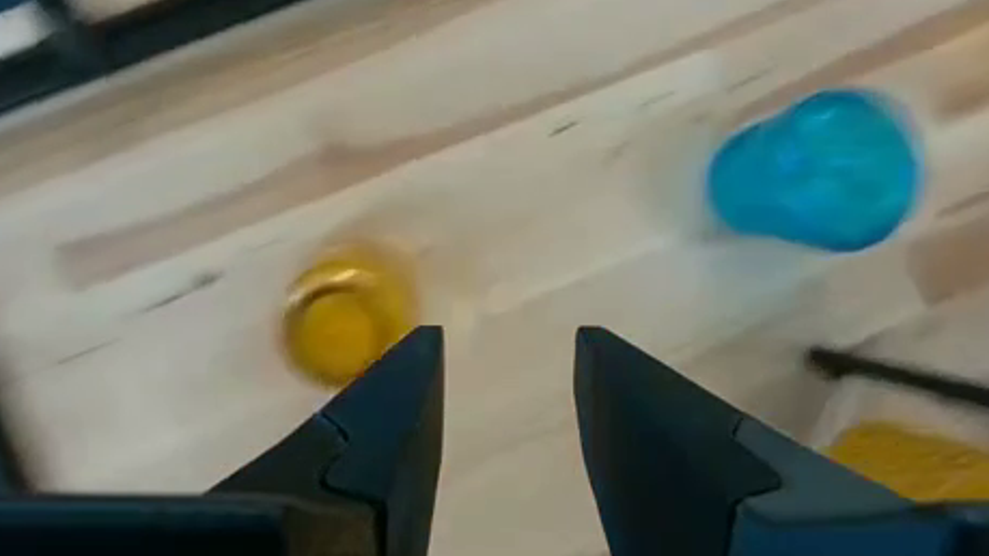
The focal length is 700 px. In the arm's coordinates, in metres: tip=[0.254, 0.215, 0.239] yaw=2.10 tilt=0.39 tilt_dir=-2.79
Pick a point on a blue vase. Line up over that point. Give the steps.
Blue vase: pixel (817, 169)
Where the gripper would land: (441, 290)
Error right in the picture ≈ 0.151 m
Error up in the picture ≈ 0.053 m
Picture right, in the arm's axes = (cos(yaw), sin(yaw)) = (cos(2.10), sin(2.10)) = (-0.505, 0.863)
Picture up, in the arm's axes = (-sin(yaw), cos(yaw)) = (-0.863, -0.505)
Move = error right · picture right + error up · picture up = 0.151 · (-0.505, 0.863) + 0.053 · (-0.863, -0.505) = (-0.122, 0.104) m
Goal = tip + move = (0.254, 0.215) + (-0.122, 0.104) = (0.132, 0.319) m
Distance to move = √((-0.122)² + 0.104²) = 0.160 m
Lined up already (within 0.02 m)? 0.160 ≥ 0.02, so no
